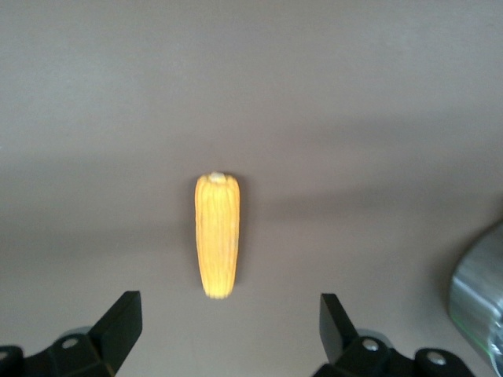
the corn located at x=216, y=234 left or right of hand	left
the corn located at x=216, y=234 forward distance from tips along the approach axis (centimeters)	18
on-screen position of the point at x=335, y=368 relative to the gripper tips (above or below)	below
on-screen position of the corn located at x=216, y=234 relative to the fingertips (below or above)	above
